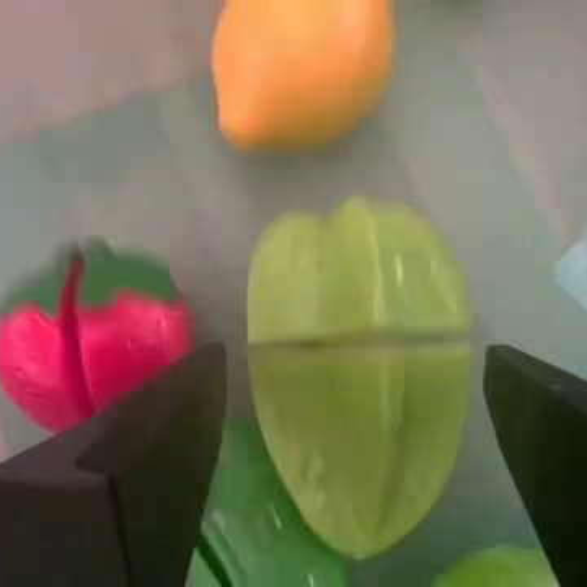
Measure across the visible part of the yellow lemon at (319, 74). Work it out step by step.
Physical span ≈ 4.3 cm
Edge pixels: (212, 74), (388, 74)
Apparent span = 388 - 212 = 176 px
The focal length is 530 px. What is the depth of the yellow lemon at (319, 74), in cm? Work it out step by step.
Depth = focal length * physical span / apparent span = 530 * 4.3 / 176 = 12.9 cm
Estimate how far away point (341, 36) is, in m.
0.118
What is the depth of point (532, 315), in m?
0.150
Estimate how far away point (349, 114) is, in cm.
13.1
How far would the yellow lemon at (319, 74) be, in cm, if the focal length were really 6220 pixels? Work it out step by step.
Depth = focal length * physical span / apparent span = 6220 * 4.3 / 176 = 152.0 cm
